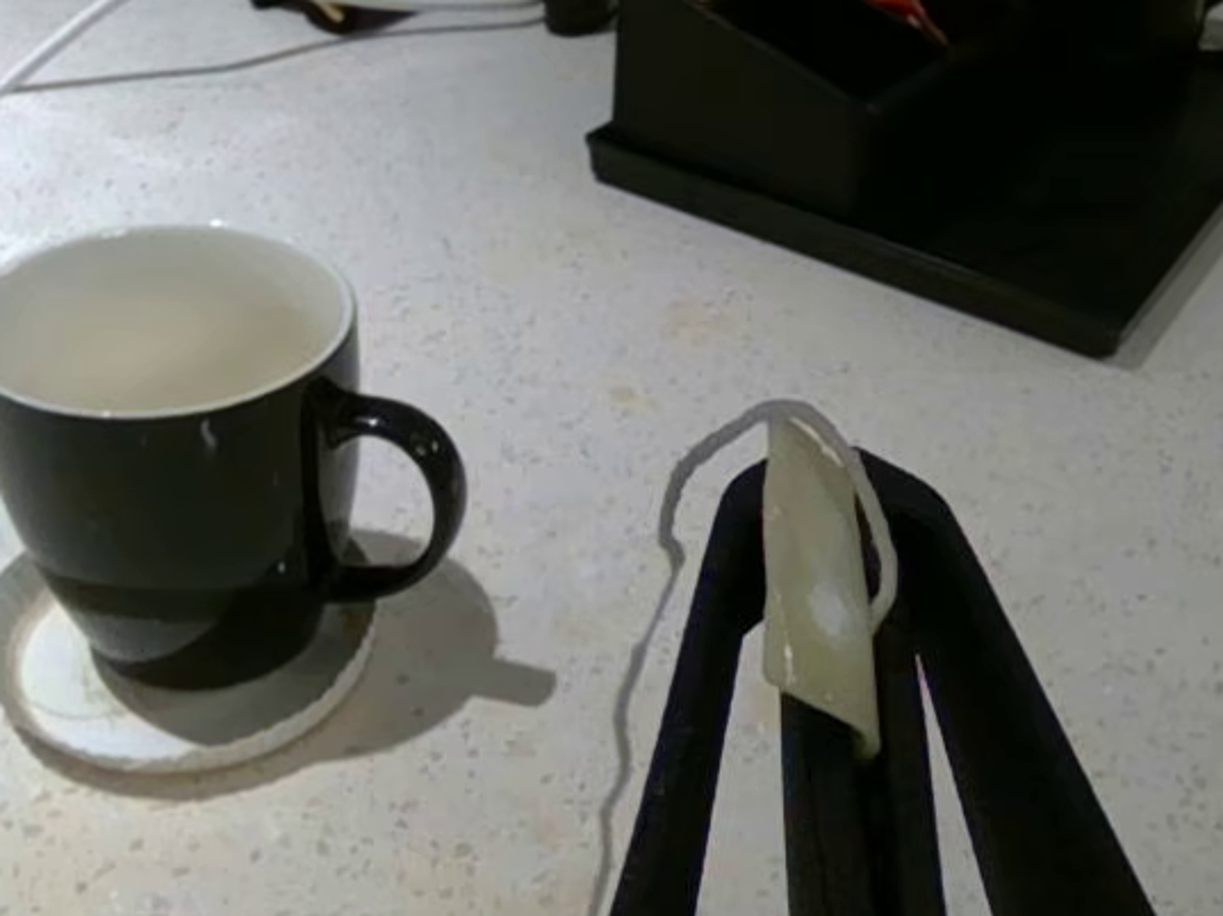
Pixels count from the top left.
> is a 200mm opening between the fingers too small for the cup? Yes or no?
no
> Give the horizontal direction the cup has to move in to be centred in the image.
right
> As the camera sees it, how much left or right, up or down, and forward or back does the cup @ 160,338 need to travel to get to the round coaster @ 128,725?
left 10mm / down 99mm / forward 6mm
